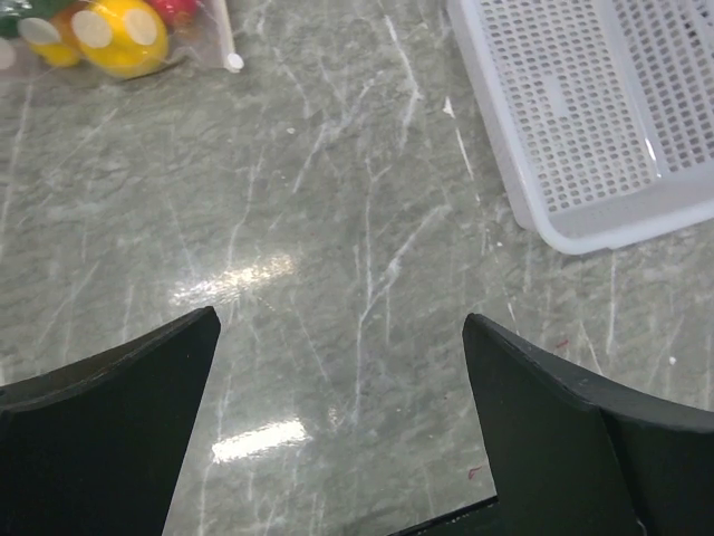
Estimate the camera's range to the surface at (177,59).
(A) 0.736 meters (B) 1.221 meters (C) 0.444 meters
Answer:
(C)
Estimate the camera's range to the surface at (492,391).
(A) 0.118 meters (B) 0.082 meters
Answer:
(A)
Estimate the camera's range to the surface at (639,183).
(A) 0.977 meters (B) 0.504 meters (C) 0.134 meters (D) 0.260 meters
Answer:
(B)
Estimate the camera's range to the surface at (48,162).
(A) 0.108 meters (B) 0.215 meters (C) 0.428 meters
Answer:
(C)
Estimate the camera's range to the surface at (698,250).
(A) 0.249 meters (B) 1.053 meters (C) 0.512 meters
Answer:
(C)
Estimate the camera's range to the surface at (52,187).
(A) 4.483 meters (B) 0.427 meters (C) 0.935 meters (D) 2.047 meters
Answer:
(B)
